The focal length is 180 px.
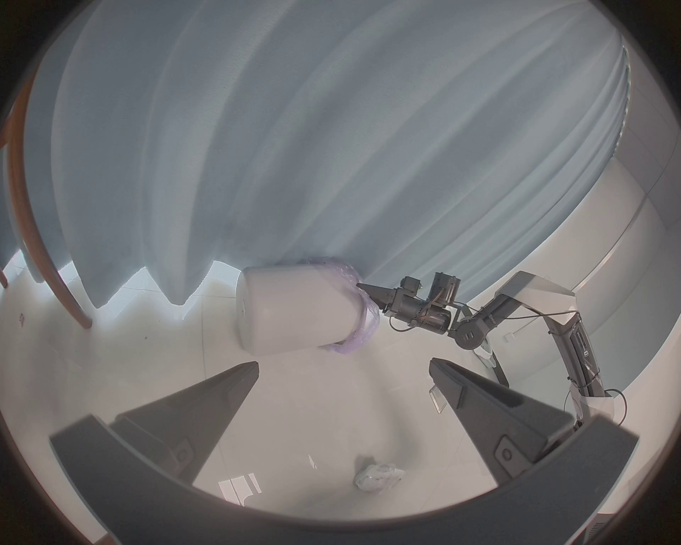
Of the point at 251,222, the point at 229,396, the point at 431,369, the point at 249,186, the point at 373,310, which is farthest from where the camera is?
the point at 373,310

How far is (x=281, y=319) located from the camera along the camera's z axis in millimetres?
329

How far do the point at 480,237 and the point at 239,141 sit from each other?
0.777 meters

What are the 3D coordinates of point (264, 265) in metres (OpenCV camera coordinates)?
(-0.184, -0.017, 0.423)

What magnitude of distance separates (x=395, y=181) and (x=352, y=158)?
12.2 centimetres

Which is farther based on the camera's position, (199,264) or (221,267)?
(221,267)

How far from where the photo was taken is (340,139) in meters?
0.249

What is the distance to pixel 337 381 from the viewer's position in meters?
0.488

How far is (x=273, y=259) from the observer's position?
0.419 m

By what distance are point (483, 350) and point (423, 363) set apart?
93.0cm

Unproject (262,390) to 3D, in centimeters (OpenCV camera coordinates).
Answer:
(-18.1, 27.1, 36.0)

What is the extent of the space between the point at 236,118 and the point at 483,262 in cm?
105.4

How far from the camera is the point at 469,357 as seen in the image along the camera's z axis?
44.69 inches

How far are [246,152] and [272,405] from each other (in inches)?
19.32

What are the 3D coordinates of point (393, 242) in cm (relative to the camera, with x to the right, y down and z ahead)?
(13.6, -7.9, 46.1)

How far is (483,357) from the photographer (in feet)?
3.962

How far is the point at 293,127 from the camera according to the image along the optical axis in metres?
0.230

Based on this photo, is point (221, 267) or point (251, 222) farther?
point (221, 267)

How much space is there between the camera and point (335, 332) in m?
0.409

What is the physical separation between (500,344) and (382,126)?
2004mm

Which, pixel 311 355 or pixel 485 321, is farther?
pixel 311 355

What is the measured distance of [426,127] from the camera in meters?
0.263

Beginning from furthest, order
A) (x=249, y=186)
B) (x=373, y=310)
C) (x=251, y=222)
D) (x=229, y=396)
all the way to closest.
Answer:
1. (x=373, y=310)
2. (x=251, y=222)
3. (x=249, y=186)
4. (x=229, y=396)
